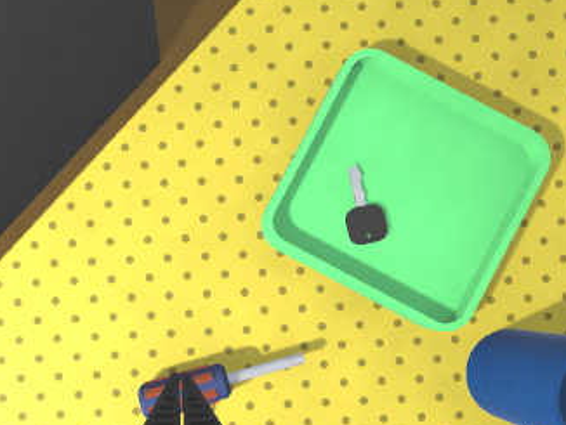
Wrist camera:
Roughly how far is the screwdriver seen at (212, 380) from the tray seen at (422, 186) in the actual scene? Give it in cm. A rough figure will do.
Straight line: 20 cm.
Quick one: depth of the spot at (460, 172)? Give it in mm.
The depth is 384 mm.
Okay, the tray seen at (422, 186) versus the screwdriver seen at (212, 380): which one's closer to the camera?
The screwdriver sits closer.
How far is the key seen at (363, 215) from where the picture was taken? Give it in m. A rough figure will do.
Approximately 0.36 m.
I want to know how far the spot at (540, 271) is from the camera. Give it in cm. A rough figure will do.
39 cm from the camera.
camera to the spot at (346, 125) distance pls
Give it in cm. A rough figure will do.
Close to 37 cm.
